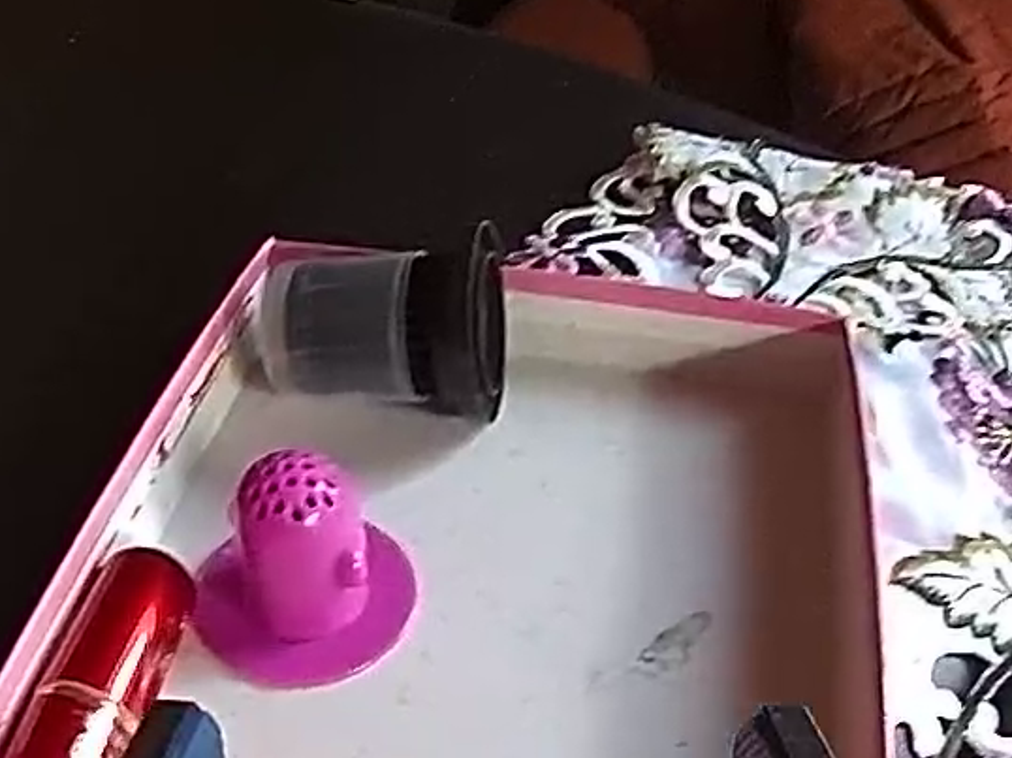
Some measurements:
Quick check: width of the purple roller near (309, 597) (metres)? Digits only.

0.050

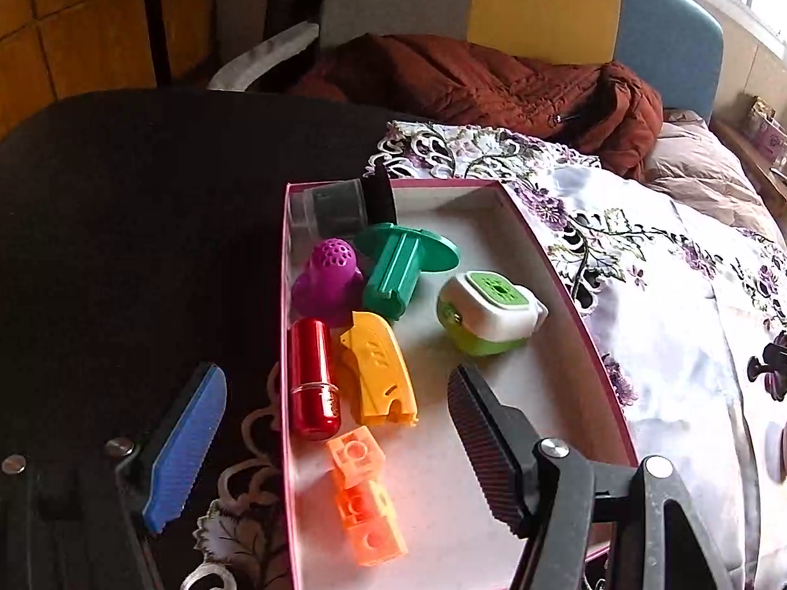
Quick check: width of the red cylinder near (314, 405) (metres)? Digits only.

0.025

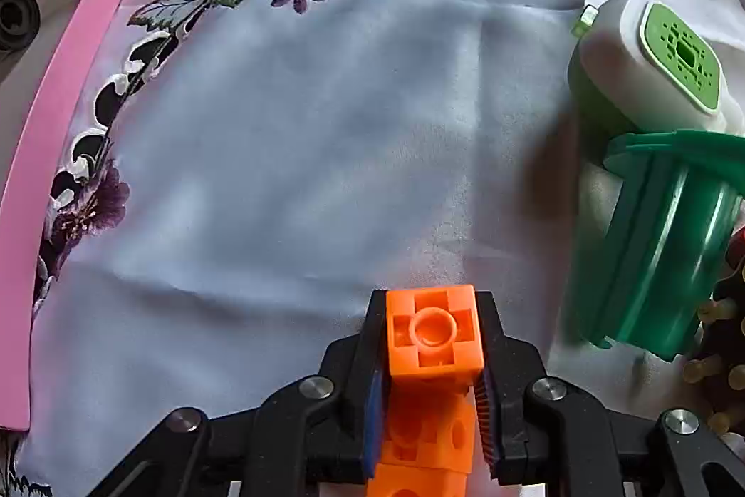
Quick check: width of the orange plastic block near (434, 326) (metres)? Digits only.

0.020

